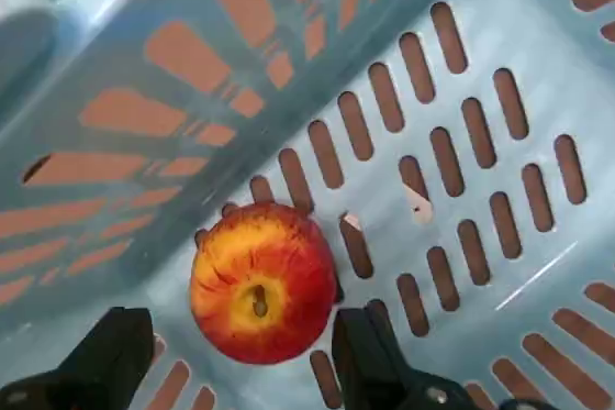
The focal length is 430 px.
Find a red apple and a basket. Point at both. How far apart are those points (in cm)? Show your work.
Red apple: pixel (264, 278), depth ≈ 17.8 cm
Basket: pixel (405, 77), depth ≈ 22.2 cm
Offset in the image plane ≈ 12.0 cm
Depth offset = 22.2 - 17.8 = 4.4 cm
Straight-line distance = √(offset in the image plane² + depth offset²) = √(12.0² + 4.4²) = 12.8 cm
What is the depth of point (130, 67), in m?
0.09
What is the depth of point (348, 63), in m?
0.22
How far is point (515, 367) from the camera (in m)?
0.20
